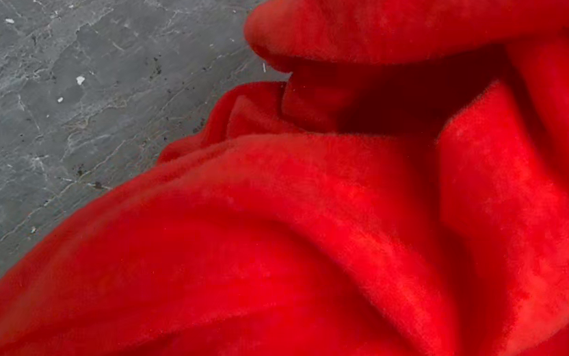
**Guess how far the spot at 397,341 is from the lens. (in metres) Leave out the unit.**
0.072

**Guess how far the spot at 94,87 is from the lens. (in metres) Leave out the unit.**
0.307

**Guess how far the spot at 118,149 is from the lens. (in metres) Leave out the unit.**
0.287

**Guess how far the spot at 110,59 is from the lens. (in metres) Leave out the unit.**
0.318

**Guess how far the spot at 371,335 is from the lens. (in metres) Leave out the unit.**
0.073

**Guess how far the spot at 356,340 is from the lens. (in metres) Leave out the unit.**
0.072

